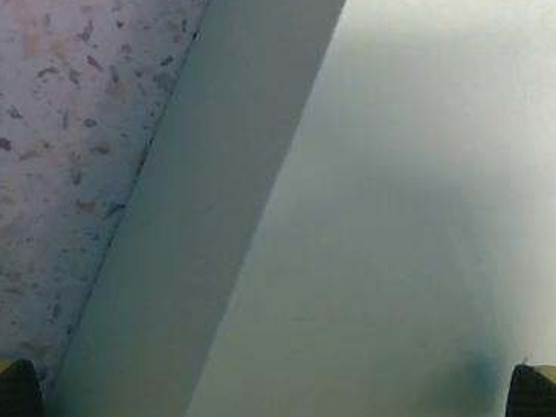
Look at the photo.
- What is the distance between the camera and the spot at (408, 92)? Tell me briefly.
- From where the picture was taken, the spot at (408, 92) is about 3.3in away.
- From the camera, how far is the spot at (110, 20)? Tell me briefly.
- The distance between the lens and the spot at (110, 20) is 3.7in.
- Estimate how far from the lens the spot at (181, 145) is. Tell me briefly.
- In camera coordinates, the spot at (181, 145) has a depth of 3.6in.
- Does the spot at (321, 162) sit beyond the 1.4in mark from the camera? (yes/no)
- Yes
